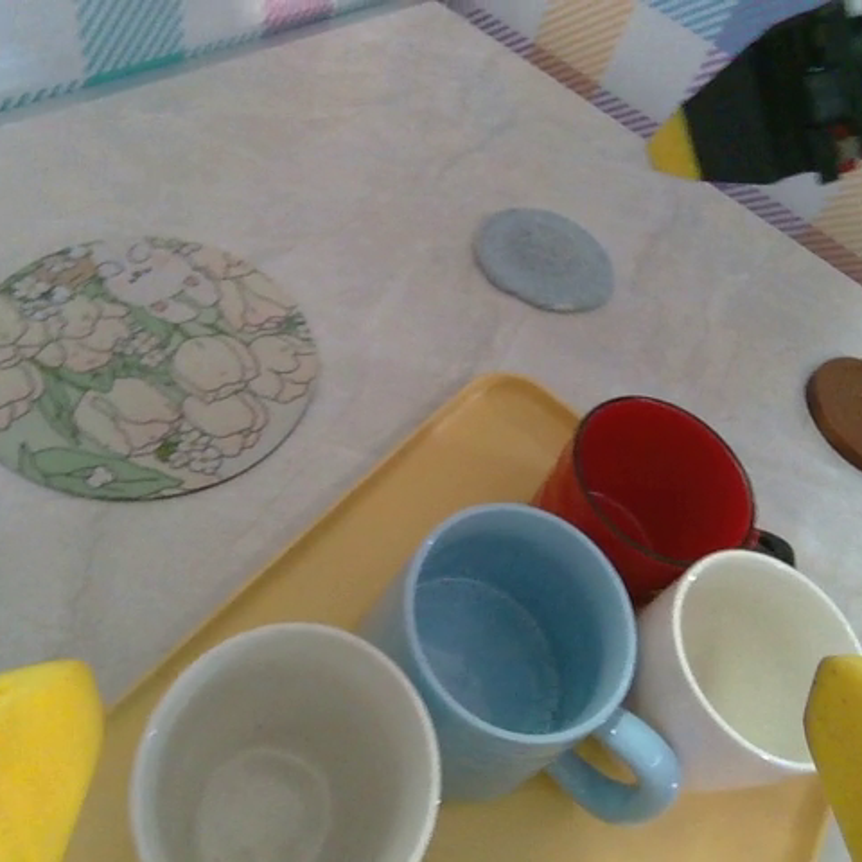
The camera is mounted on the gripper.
Sweeping your gaze from the left side of the picture, which of the cream cup located at x=760, y=659 or the blue cup located at x=521, y=638 would you notice later?
Answer:
the cream cup
Switching this landscape shot to portrait by rotating it 90 degrees to the left, is the blue cup located at x=521, y=638 above or below the white cup located at x=282, y=753?
Answer:
above
If one arm comes in from the left edge of the photo and another from the right, which arm is nearer to the cream cup located at x=760, y=659, left or right?
Answer:
right
If a finger tracing straight across the picture must touch the red cup located at x=656, y=482 before the white cup located at x=282, y=753, does it start from the right or left?
Answer:
right
Which vertical edge of the frame is not the closest one to the red cup located at x=656, y=482, left or right?
Answer:
left
